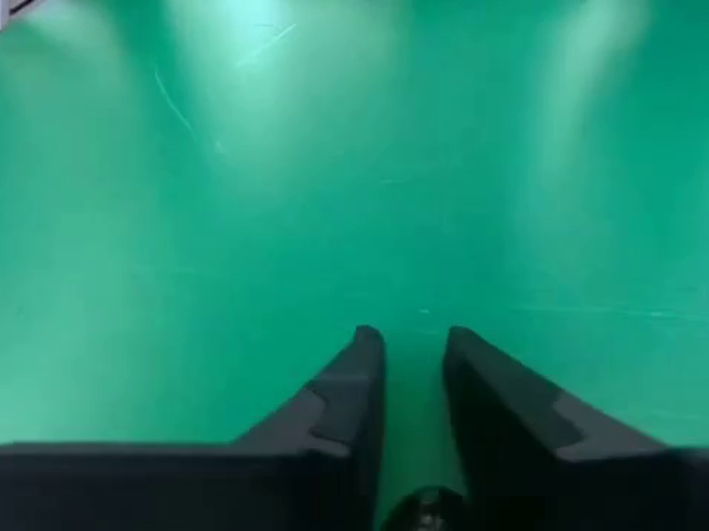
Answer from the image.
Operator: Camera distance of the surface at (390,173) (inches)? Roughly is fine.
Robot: Somewhere near 5 inches.
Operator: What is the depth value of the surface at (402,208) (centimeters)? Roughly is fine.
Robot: It's about 13 centimeters away.
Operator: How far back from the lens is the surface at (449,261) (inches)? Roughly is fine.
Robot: It's roughly 5 inches from the lens.
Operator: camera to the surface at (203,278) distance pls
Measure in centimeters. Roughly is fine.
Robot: About 12 centimeters.
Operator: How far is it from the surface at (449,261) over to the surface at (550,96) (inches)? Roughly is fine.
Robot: Around 3 inches.
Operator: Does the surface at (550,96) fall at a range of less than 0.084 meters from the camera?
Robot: No.
